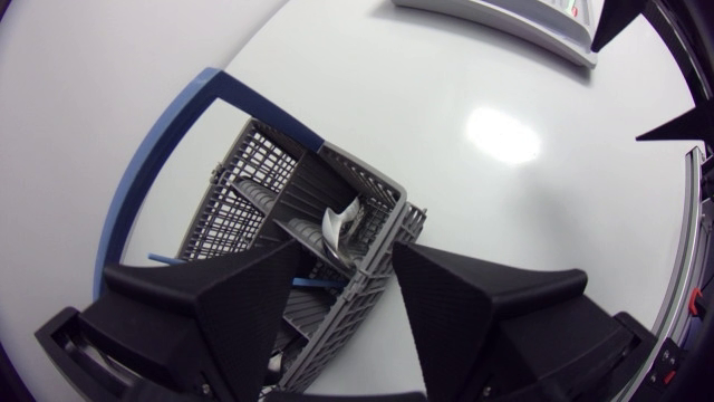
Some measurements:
Operator: Depth check: which is nearer the camera, the spot at pixel (174,232) or the spot at pixel (440,208)?
Robot: The spot at pixel (440,208).
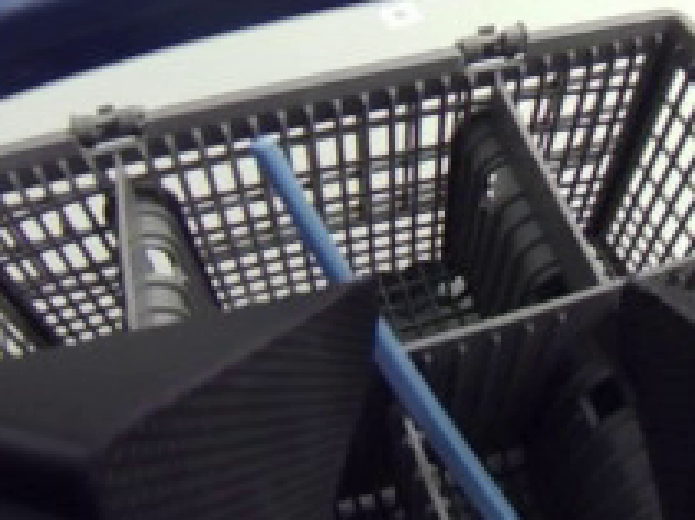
Operator: Depth check: which is nearer the camera, the spot at pixel (482,294) or the spot at pixel (146,67)?
Robot: The spot at pixel (482,294).
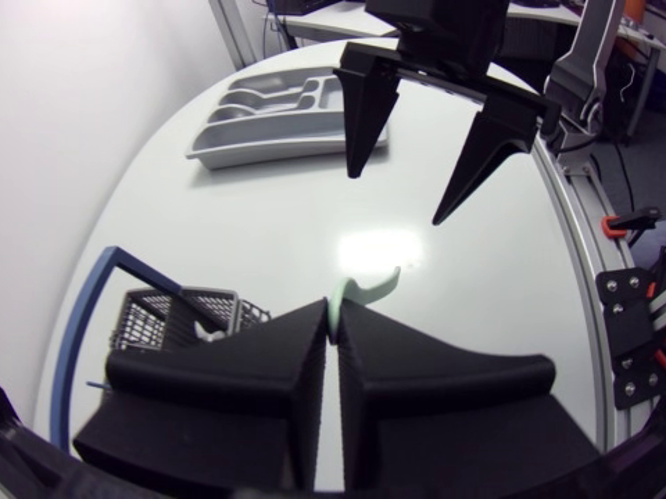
Operator: Depth check: which is nearer the camera, the spot at pixel (430,320) or the spot at pixel (237,259)?
Robot: The spot at pixel (430,320).
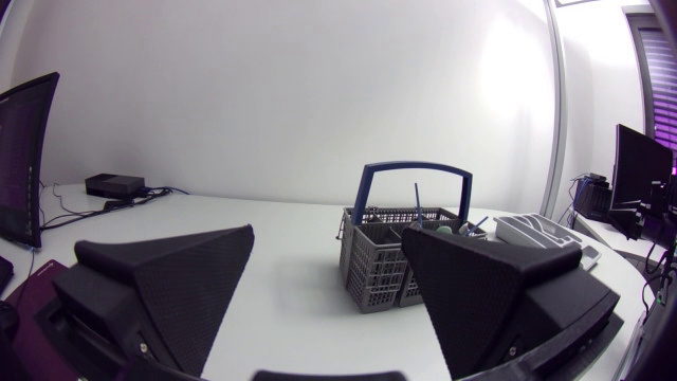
Operator: Depth check: which is nearer the camera, the spot at pixel (264,75) or the spot at pixel (468,129)?
Robot: The spot at pixel (264,75).
